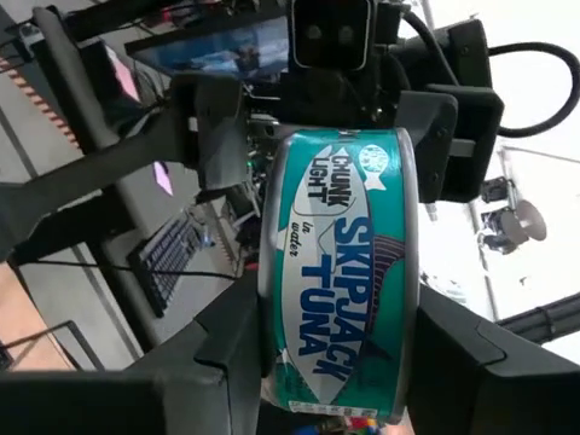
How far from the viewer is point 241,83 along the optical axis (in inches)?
8.35

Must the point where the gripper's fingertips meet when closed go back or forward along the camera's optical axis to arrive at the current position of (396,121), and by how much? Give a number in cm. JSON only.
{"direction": "forward", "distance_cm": 7.8}

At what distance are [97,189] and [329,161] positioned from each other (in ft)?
1.40

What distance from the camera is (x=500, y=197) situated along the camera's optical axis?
357.0 cm

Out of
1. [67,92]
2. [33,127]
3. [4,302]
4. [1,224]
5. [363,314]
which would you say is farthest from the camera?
[33,127]

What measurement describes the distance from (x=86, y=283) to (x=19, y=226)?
68.89 inches

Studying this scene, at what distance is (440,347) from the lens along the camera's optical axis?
69mm

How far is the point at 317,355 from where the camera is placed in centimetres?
8.5

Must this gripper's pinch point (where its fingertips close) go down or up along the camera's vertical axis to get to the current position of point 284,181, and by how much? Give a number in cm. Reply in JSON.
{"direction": "up", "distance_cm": 2.8}

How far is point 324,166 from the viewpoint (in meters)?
0.09

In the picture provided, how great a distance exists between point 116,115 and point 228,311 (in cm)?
79.8

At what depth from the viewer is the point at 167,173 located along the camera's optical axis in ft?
3.26

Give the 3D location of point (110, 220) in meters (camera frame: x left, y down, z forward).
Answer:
(0.352, 0.006, 0.760)

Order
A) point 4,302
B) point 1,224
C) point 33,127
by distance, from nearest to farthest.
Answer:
point 1,224
point 4,302
point 33,127

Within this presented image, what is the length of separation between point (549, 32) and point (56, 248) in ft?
10.16

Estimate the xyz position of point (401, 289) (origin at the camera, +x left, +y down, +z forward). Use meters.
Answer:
(-0.023, 0.015, 0.081)

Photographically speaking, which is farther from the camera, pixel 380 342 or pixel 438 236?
pixel 438 236

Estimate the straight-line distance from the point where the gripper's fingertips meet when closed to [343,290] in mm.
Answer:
28

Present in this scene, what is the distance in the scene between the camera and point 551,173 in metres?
2.97

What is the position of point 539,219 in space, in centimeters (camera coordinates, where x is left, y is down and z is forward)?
(-136.4, 1.0, 214.6)

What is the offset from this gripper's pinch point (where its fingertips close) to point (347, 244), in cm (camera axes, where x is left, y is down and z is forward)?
(-0.4, -1.4, -2.7)

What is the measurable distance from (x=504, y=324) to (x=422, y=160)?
39.0 centimetres

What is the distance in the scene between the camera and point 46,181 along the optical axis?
42.2cm

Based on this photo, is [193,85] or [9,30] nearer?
[193,85]

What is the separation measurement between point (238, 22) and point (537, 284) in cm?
385.2

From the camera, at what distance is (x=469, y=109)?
0.20m

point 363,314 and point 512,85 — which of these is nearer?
point 363,314
